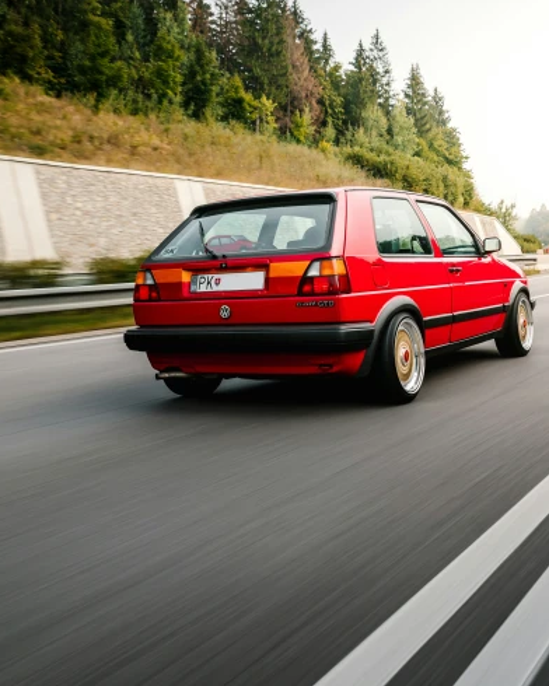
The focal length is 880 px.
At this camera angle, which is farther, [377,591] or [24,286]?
[24,286]

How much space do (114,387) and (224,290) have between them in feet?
6.60

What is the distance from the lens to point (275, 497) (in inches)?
167

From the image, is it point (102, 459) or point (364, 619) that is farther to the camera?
point (102, 459)

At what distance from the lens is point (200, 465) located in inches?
194

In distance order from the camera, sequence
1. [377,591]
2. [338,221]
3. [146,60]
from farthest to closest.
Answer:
[146,60] > [338,221] > [377,591]

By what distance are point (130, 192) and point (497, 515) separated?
2117cm

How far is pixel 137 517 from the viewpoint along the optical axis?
4.02 metres

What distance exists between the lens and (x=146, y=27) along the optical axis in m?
77.9

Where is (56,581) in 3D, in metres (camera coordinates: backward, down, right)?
(-3.26, 0.85, -0.78)

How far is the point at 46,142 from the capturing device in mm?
30173

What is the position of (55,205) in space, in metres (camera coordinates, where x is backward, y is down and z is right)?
(-21.34, -3.34, -5.28)

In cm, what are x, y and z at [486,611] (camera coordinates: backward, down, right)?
(-281, 84, 67)

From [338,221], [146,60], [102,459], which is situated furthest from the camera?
[146,60]

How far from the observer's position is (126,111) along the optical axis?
40.0 m

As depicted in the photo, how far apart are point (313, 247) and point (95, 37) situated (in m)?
46.4

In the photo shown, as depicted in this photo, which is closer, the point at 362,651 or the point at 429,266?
the point at 362,651

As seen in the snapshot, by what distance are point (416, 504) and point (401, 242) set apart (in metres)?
3.31

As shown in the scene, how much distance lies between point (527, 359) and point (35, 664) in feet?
23.8

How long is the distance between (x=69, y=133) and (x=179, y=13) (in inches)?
1773

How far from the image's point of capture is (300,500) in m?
4.20

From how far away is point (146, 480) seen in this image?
15.2 feet

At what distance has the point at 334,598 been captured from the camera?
9.84 feet
